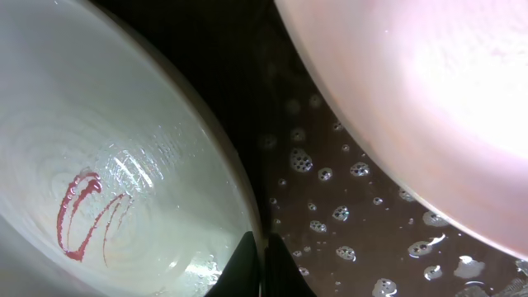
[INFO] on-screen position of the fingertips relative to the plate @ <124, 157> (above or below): below
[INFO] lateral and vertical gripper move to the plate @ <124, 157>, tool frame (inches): 2.1 to the left / 1.0 up
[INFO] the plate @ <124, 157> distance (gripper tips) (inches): 2.5
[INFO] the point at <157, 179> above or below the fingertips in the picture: above
